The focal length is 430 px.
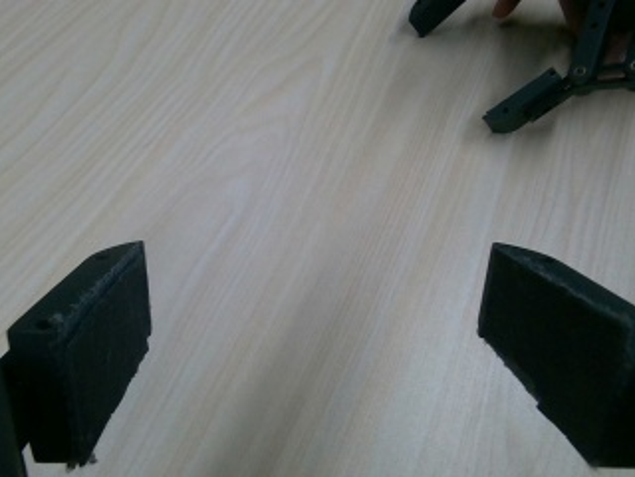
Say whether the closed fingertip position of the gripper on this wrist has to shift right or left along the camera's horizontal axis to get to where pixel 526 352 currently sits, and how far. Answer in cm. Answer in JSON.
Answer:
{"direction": "right", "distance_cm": 4.2}

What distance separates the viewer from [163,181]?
22.6 centimetres

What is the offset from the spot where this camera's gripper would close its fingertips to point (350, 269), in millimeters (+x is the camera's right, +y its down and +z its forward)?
(17, 8, 100)

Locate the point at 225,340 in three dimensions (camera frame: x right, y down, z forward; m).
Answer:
(-0.042, 0.046, 0.190)

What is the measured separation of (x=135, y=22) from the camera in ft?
0.940

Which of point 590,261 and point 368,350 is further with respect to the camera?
point 590,261

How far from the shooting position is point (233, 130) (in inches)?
9.78

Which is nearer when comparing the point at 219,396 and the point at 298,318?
the point at 219,396

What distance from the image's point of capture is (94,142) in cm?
23.5

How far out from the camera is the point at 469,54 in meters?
0.300

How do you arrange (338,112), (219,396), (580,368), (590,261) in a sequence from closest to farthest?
(580,368) < (219,396) < (590,261) < (338,112)

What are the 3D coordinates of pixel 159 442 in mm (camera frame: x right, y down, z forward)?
(-64, 82, 168)

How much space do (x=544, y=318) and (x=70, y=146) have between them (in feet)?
0.800

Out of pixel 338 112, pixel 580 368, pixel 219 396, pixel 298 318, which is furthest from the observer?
pixel 338 112

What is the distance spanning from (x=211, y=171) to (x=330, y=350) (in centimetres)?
11.5

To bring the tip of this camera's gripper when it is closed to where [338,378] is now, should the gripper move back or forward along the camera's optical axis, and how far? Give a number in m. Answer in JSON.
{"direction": "forward", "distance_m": 0.075}

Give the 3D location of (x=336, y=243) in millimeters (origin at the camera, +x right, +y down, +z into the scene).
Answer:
(9, 3, 220)

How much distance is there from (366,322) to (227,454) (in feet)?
0.269

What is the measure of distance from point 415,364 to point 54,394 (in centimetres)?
16.1

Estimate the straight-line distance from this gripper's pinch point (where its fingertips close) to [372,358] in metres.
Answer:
0.096

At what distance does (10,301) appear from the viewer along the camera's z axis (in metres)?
0.187

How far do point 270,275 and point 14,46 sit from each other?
0.236m

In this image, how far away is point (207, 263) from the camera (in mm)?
207

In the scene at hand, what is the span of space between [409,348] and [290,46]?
20.9 cm

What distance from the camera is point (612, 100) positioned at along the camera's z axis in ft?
0.945

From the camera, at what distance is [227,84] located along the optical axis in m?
0.266
